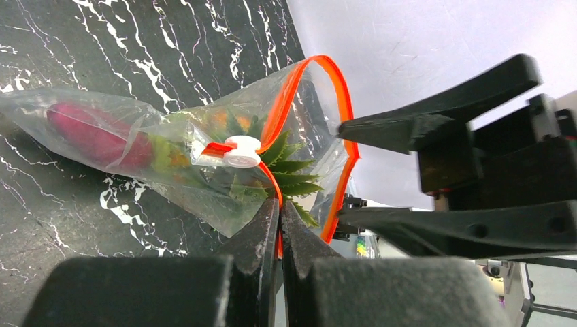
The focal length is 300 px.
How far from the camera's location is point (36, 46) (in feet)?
0.930

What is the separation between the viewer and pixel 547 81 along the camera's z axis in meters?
0.534

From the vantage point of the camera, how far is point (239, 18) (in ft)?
1.699

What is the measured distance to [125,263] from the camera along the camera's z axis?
0.034 meters

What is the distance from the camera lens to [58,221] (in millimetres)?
292

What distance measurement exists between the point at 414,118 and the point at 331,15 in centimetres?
54.0

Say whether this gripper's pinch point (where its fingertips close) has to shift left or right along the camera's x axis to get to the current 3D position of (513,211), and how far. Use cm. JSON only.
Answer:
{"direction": "right", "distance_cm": 12.3}

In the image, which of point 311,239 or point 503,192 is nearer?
point 311,239

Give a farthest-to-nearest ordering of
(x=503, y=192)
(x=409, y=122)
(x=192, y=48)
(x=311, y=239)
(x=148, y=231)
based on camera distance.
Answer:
(x=192, y=48) > (x=148, y=231) > (x=409, y=122) > (x=503, y=192) > (x=311, y=239)

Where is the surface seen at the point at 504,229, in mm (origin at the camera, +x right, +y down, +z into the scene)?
(116, 33, 152)

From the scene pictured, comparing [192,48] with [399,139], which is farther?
[192,48]

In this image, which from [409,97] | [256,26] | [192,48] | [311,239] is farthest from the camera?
[409,97]

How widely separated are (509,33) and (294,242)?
0.648m

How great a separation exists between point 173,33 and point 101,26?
0.317ft

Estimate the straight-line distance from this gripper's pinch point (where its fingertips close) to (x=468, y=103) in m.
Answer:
0.140

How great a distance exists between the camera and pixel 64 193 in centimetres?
29.7

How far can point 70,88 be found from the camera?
0.992 ft

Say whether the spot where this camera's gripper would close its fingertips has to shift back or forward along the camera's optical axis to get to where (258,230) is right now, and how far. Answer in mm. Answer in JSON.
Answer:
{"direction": "back", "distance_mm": 52}

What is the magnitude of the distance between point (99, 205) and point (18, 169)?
3.11 inches

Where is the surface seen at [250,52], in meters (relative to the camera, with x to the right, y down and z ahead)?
(-0.061, -0.207, 0.537)

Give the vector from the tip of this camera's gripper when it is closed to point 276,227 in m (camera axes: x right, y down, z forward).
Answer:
(-0.001, 0.004, -0.041)

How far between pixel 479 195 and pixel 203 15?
443mm

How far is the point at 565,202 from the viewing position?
139 mm

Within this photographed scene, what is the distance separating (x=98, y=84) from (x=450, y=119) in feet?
1.152

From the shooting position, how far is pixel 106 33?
0.336 meters

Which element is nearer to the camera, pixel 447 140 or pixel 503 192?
pixel 503 192

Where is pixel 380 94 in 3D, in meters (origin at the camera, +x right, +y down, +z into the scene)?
(0.229, -0.171, 0.697)
